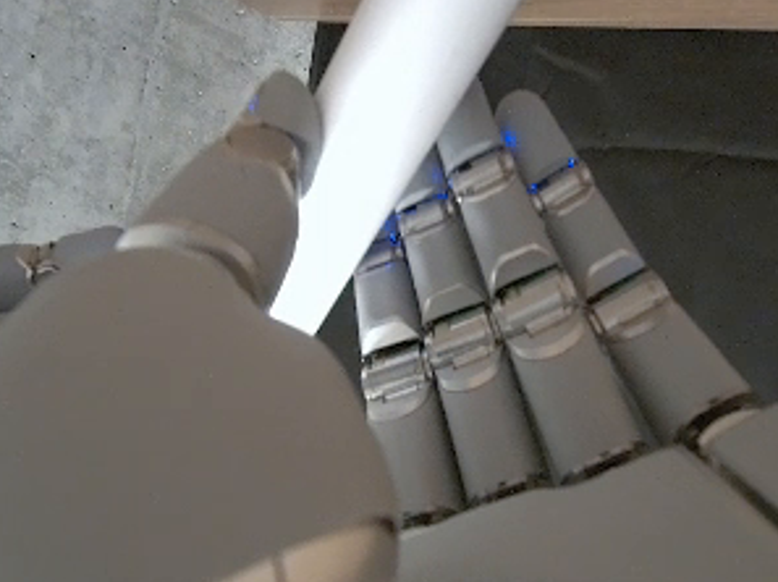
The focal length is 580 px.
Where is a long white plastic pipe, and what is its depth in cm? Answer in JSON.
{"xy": [402, 58], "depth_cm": 10.6}
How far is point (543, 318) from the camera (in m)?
0.110
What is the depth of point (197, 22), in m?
0.758
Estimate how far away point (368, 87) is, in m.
0.110
